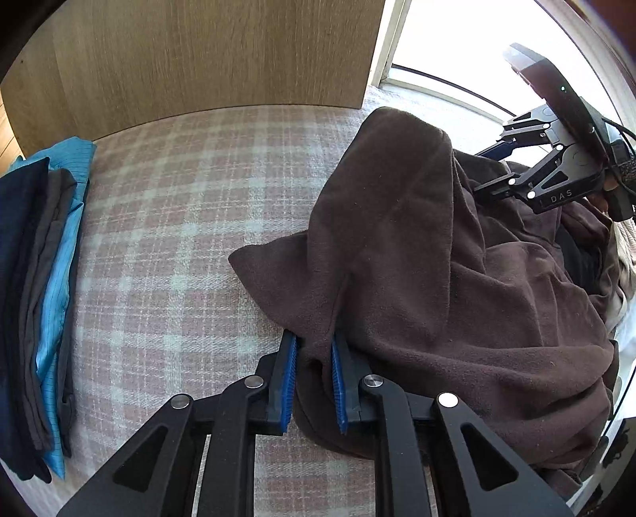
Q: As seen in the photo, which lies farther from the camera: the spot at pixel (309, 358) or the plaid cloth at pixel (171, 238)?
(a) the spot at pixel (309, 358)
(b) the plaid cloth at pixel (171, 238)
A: b
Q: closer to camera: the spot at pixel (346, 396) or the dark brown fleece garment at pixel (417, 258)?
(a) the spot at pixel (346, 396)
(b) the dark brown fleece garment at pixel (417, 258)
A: a
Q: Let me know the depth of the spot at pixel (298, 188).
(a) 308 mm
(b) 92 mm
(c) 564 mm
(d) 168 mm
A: d
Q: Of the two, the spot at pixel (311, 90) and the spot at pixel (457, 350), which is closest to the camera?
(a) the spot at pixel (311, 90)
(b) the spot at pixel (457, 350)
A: b
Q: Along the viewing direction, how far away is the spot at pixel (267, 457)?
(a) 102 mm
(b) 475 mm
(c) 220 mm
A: a
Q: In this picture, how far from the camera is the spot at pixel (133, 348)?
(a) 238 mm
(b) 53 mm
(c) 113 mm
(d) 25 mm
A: c
